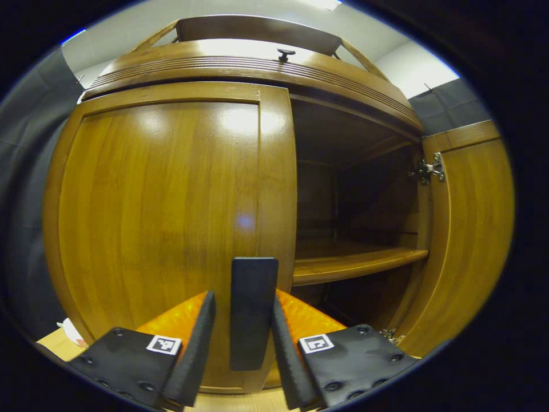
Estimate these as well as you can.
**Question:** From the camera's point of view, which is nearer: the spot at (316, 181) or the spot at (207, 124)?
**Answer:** the spot at (207, 124)

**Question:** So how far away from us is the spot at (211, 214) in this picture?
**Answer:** 13.5 cm

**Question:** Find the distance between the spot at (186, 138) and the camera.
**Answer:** 13.6 cm

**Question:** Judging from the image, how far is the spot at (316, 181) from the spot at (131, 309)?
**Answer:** 54.0 cm

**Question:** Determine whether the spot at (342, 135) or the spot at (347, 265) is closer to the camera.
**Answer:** the spot at (347, 265)

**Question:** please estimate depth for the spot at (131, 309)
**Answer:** 11.0 cm

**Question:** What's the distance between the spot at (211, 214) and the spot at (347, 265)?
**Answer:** 17.0 cm

